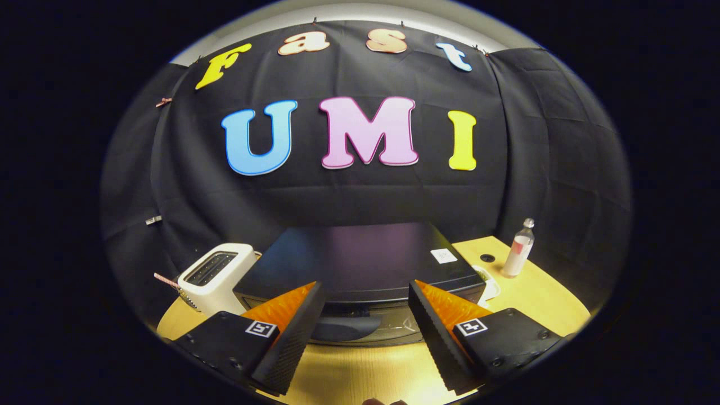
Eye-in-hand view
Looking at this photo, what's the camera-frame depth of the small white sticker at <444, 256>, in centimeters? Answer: The small white sticker at <444, 256> sits about 23.3 centimeters away.
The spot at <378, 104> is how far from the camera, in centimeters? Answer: 58.6 centimeters from the camera.
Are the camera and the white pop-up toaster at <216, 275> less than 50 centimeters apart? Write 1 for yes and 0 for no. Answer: 1
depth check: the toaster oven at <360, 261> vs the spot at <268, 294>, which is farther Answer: The toaster oven at <360, 261> is the farther one.
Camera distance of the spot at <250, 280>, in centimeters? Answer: About 18.3 centimeters.
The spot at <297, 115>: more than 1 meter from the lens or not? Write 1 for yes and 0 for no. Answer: 0
